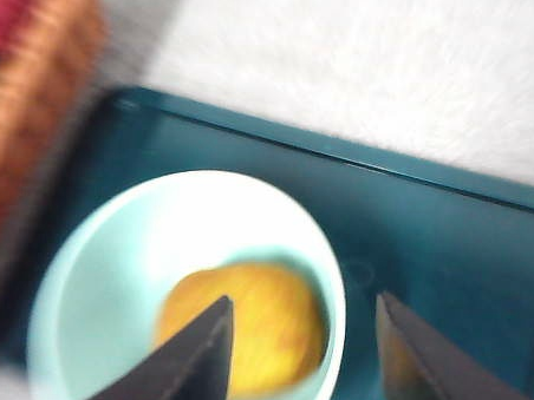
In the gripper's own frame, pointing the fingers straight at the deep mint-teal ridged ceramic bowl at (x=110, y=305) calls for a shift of 8.4 cm left and 6.1 cm down.
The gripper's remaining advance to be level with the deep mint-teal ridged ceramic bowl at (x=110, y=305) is 9.4 cm.
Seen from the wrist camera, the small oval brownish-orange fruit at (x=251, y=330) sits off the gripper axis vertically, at 5.4 cm down.
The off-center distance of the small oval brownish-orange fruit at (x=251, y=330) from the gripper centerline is 2.1 cm left.
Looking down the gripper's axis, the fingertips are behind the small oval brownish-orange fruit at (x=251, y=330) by 6.6 cm.
